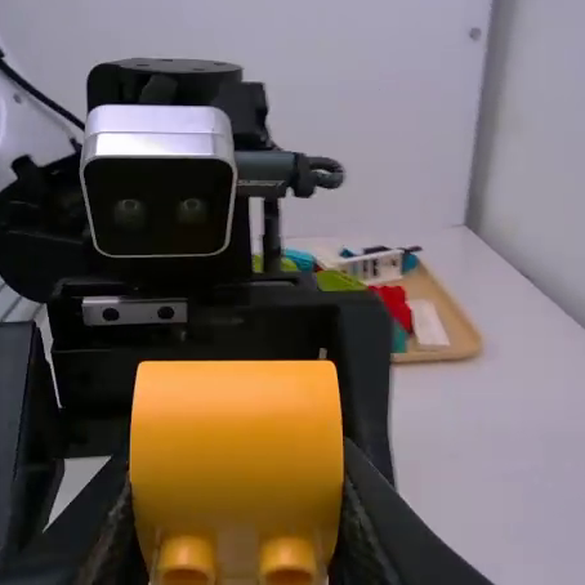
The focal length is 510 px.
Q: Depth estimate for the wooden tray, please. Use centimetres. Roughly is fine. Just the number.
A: 70
